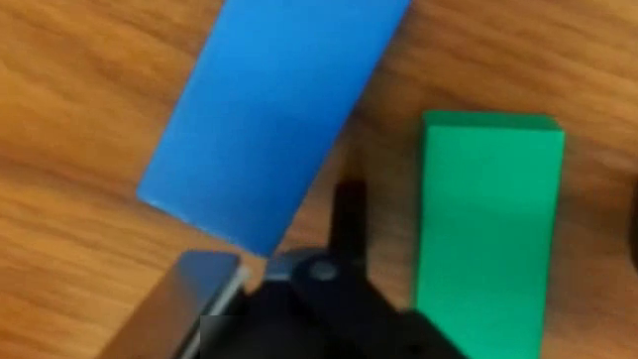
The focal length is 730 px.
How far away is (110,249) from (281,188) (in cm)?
6.6

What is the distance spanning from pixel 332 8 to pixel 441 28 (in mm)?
41

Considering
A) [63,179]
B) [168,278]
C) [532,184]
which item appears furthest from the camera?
[63,179]

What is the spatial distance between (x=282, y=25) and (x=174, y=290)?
0.049 m

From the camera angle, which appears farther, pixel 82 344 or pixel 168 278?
pixel 82 344

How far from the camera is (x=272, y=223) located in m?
0.141

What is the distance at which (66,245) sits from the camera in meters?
0.186

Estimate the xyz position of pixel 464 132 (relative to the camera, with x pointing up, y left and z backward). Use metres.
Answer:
(0.010, -0.031, -0.151)

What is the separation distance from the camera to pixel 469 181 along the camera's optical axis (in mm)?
154

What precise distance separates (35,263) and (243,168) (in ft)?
0.258

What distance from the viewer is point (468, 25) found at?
0.525 ft

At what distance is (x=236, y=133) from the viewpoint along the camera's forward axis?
13.6 centimetres

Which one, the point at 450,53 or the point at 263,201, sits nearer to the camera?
the point at 263,201

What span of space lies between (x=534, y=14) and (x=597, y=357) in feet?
0.293

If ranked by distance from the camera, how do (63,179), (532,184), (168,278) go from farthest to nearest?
(63,179)
(532,184)
(168,278)

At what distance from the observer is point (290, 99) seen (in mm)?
134

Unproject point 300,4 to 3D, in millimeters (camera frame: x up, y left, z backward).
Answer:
(31, 3, -128)

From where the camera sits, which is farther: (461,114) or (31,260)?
(31,260)

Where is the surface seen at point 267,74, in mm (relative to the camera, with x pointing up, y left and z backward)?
(19, 9, -133)

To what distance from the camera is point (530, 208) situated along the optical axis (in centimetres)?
15.4

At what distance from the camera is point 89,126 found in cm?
17.6

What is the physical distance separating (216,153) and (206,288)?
30 millimetres

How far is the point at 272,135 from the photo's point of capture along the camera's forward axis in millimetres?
136
